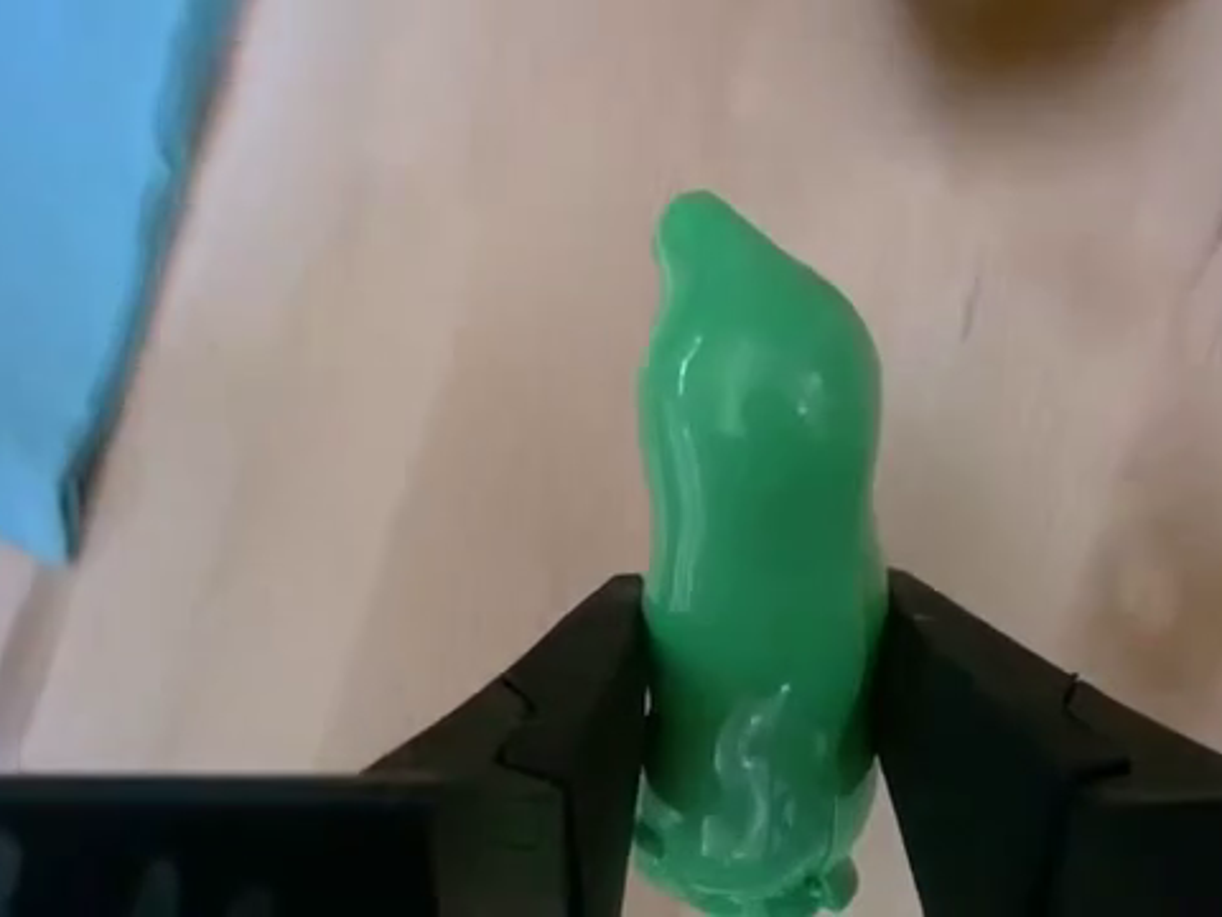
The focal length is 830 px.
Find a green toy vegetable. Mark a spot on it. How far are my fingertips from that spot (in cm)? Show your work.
Where the fingertips would meet: at (733, 611), depth ≈ 11.0 cm
Green toy vegetable: at (759, 380), depth ≈ 8.1 cm
Ahead = object depth − fingertip depth = 8.1 − 11.0 = -2.9 cm
Right of the fingertips ≈ 0.0 cm
Down from the fingertips ≈ -2.7 cm
Total distance = √(ahead² + right² + down²) = √((-2.9)² + 0.0² + (-2.7)²) = 4.0 cm
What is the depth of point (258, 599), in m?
0.204
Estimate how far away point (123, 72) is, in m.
0.228
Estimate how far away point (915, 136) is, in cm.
16.3
